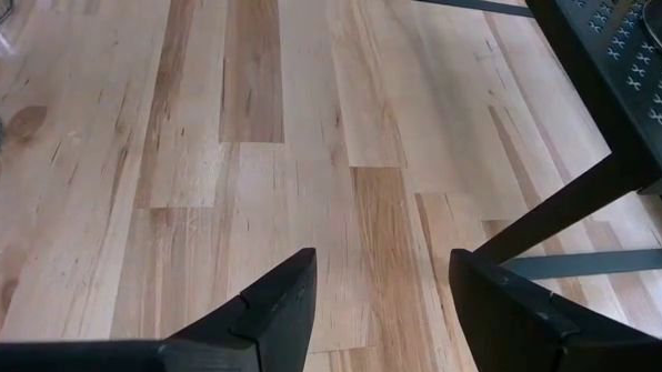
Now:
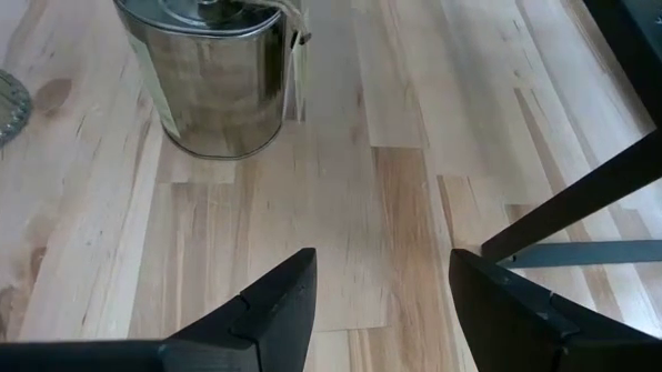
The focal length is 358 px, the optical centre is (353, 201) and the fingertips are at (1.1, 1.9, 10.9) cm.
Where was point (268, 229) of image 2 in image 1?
[247, 251]
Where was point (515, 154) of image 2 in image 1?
[491, 171]
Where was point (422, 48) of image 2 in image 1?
[398, 68]
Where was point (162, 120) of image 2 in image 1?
[140, 145]
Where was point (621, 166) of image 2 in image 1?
[590, 182]
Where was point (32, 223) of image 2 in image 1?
[4, 254]
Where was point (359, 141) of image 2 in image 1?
[338, 161]
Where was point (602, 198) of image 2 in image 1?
[577, 211]
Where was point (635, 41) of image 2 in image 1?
[589, 70]
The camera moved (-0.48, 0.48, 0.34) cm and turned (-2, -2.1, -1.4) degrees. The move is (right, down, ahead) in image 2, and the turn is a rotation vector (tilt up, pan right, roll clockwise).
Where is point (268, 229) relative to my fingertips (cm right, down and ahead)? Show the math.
Same point in image 1: (247, 251)
Lens distortion: small
With the camera's turn undone = (247, 251) rotated by (2, 2.1, 1.4) degrees = (261, 235)
Disparity in x = 261 - 268 = -7 px, too small to triangulate
Estimated depth ~ 20.8 cm
Right of the camera = (x - centre x) * depth / focal length = (268 - 353) * 20.8 / 358 = -4.9 cm
Down from the camera = (y - centre y) * depth / focal length = (229 - 201) * 20.8 / 358 = 1.6 cm
From the fingertips = (right, down, depth) - fingertips = (-4.9, 1.6, 20.8) - (1.1, 1.9, 10.9) = (-6.0, -0.3, 9.9) cm
Would the fingertips close on that exact spot? no
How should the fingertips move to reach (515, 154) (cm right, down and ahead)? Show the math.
Same point in image 1: (491, 171)
Lens distortion: small
With the camera's turn undone = (491, 171) rotated by (2, 2.1, 1.4) degrees = (508, 161)
Disparity in x = 508 - 515 = -7 px, too small to triangulate
Estimated depth ~ 27.4 cm
Right of the camera = (x - centre x) * depth / focal length = (515 - 353) * 27.4 / 358 = 12.4 cm
Down from the camera = (y - centre y) * depth / focal length = (154 - 201) * 27.4 / 358 = -3.6 cm
From the fingertips = (right, down, depth) - fingertips = (12.4, -3.6, 27.4) - (1.1, 1.9, 10.9) = (11.3, -5.5, 16.5) cm
Would the fingertips close on that exact spot? no
